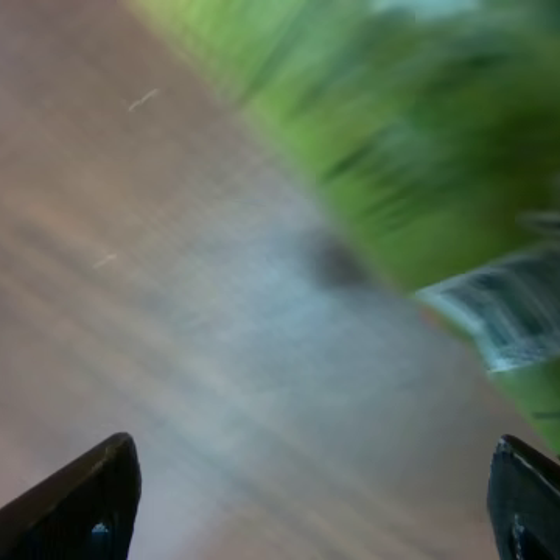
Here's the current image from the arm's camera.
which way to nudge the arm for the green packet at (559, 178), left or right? Right.
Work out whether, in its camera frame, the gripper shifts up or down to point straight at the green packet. Up.
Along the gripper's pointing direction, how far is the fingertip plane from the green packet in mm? Roughly 20 millimetres.
